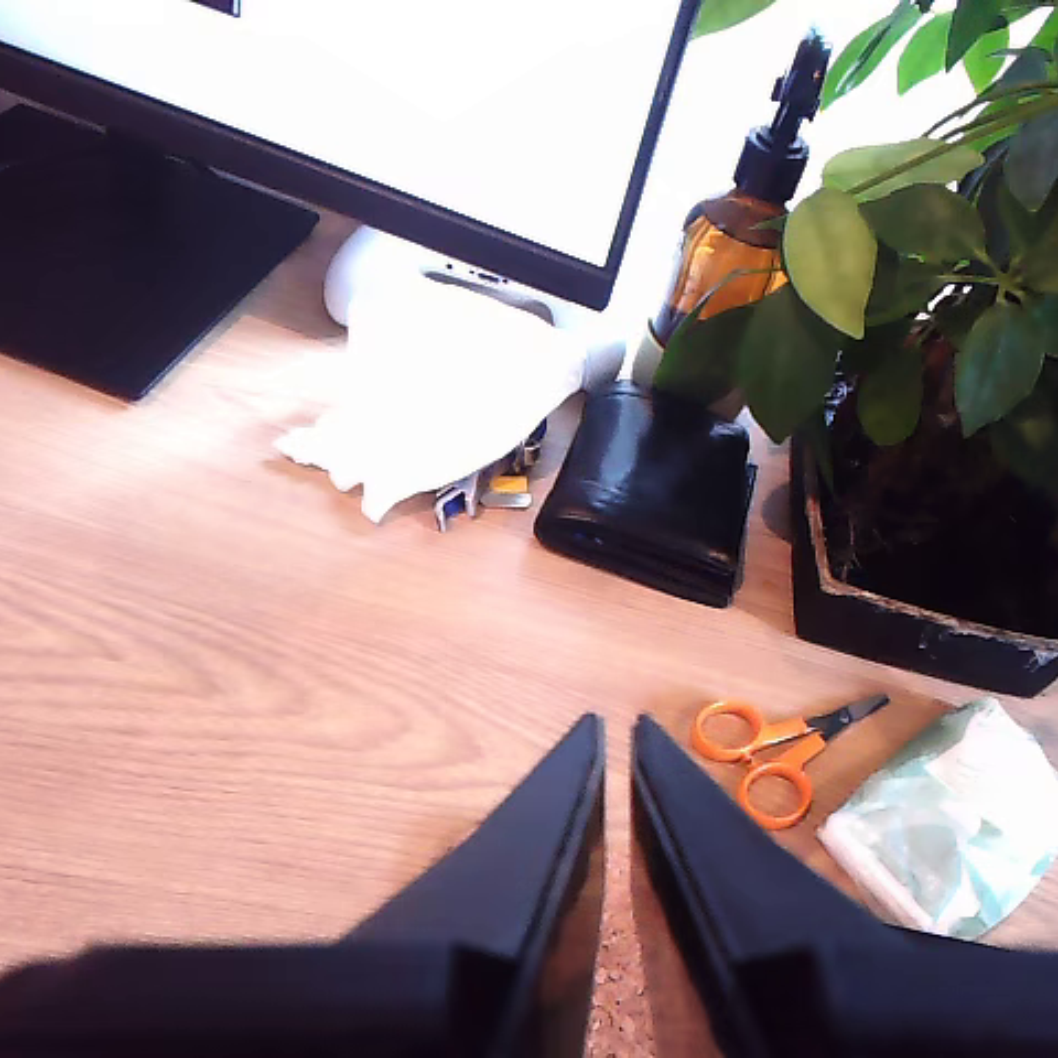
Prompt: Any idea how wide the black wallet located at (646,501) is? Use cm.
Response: Approximately 8.8 cm.

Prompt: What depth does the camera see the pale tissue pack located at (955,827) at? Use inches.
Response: Approximately 14.1 in.

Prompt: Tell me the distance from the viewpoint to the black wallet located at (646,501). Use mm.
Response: Approximately 454 mm.

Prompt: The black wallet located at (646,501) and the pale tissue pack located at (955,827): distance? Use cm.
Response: Approximately 18.5 cm.

